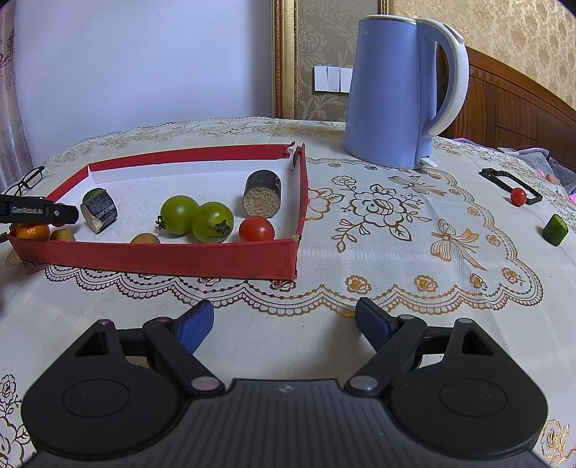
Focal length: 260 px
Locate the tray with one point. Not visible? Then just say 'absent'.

column 162, row 253

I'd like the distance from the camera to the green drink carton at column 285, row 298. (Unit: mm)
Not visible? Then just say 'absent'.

absent

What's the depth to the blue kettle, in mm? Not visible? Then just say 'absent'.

Approximately 304 mm.

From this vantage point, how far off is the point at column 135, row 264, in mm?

Approximately 177 mm.

